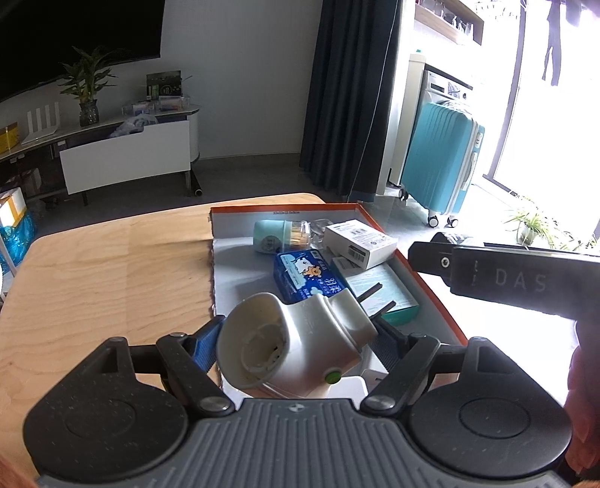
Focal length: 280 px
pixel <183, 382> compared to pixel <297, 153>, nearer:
pixel <183, 382>
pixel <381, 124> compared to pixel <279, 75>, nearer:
pixel <381, 124>
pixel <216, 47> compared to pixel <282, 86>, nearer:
pixel <216, 47>
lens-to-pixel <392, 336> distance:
108 millimetres
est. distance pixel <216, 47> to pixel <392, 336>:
1567 millimetres
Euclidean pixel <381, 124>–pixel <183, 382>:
1247 millimetres
